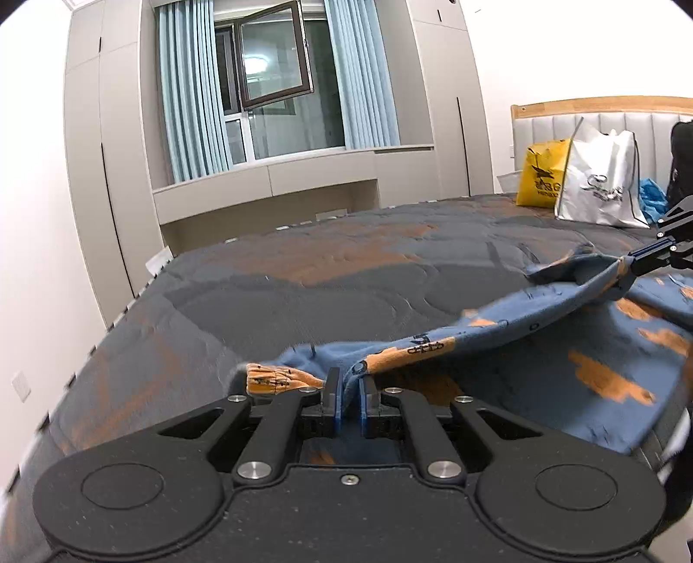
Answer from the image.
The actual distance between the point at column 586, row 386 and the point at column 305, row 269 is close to 572 millimeters.
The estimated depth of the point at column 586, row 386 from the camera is 204 millimeters.
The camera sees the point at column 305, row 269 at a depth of 680 millimeters.
